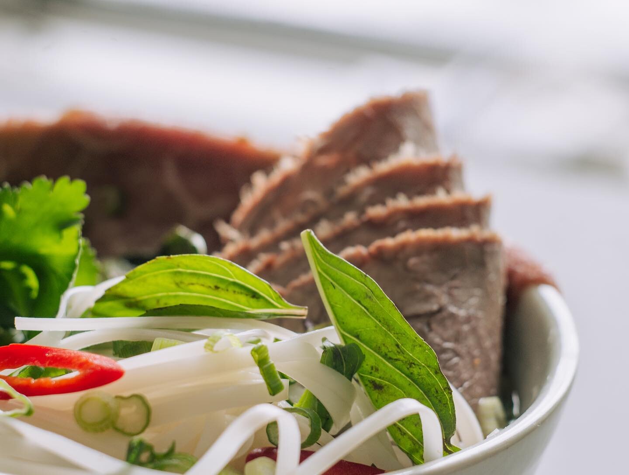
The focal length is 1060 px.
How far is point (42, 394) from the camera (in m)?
0.208
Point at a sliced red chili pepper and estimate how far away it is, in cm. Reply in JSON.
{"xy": [332, 470], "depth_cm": 20.4}
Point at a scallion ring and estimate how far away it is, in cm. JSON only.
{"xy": [311, 420], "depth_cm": 20.8}
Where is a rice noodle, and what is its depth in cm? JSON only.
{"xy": [149, 324], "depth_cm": 22.3}
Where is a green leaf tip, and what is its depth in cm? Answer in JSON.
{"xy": [382, 344], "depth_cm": 21.5}
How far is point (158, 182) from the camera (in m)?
0.371
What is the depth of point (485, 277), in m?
0.270
